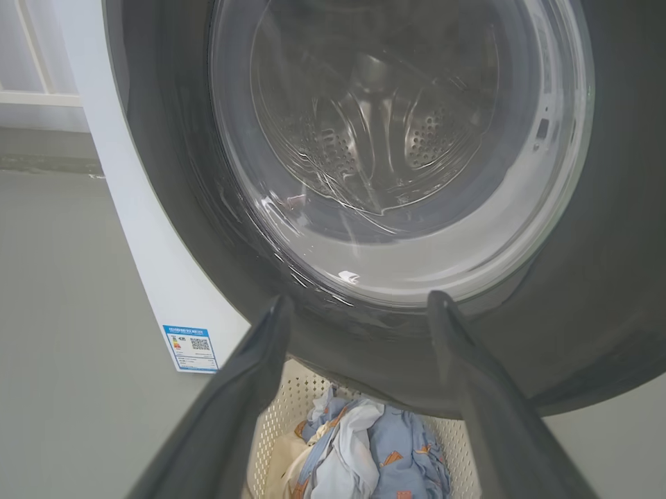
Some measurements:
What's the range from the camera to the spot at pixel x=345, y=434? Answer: It's about 42.5 cm away.
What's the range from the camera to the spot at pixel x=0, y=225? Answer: It's about 94.6 cm away.
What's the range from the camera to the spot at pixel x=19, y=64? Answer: It's about 110.9 cm away.
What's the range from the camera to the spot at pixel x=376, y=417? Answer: It's about 45.7 cm away.
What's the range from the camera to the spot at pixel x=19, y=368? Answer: It's about 60.5 cm away.
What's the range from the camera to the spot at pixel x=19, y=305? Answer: It's about 72.1 cm away.
